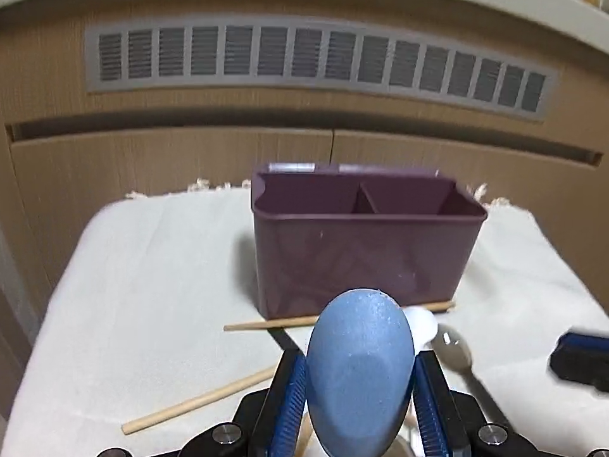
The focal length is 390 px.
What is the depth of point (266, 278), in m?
0.29
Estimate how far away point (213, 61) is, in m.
0.36
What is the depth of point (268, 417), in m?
0.08
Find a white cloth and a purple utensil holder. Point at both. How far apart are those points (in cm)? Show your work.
White cloth: pixel (132, 338), depth ≈ 27.6 cm
Purple utensil holder: pixel (332, 230), depth ≈ 27.5 cm
Offset across the image ≈ 18.7 cm
Depth offset = 27.6 - 27.5 = 0.1 cm
Total distance = sqrt(offset across the image^2 + depth offset^2) = sqrt(18.7^2 + 0.1^2) = 18.7 cm
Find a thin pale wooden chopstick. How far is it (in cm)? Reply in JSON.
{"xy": [223, 392], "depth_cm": 25.7}
